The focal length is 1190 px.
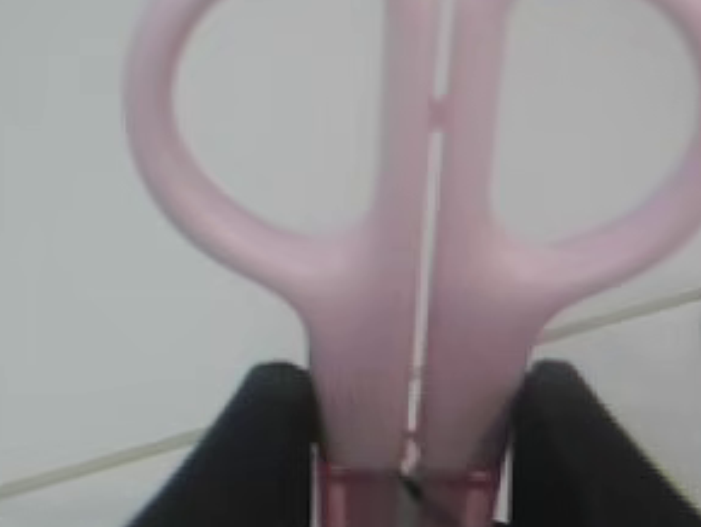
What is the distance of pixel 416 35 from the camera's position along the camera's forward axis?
0.098 meters

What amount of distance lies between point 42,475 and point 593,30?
11.62 inches

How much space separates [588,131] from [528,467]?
34.6 cm

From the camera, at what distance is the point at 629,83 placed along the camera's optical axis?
1.516 ft

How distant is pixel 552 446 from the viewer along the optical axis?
10.0 centimetres

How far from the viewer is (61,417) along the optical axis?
333 mm

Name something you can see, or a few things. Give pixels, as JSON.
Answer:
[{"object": "pink scissors", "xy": [433, 172]}]

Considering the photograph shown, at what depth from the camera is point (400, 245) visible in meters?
0.107

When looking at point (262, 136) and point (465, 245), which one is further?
point (262, 136)

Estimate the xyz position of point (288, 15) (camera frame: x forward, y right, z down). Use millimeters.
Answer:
(497, -26, -105)

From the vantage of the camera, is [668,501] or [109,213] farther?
[109,213]

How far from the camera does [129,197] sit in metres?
0.404

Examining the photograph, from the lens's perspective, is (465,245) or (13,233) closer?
(465,245)

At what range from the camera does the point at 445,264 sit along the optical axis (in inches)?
4.27

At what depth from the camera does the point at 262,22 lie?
0.493 meters

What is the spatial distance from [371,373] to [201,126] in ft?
1.087

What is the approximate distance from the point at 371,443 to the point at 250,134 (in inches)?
12.78

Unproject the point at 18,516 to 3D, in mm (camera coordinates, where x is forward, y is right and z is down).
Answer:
(309, -82, 62)
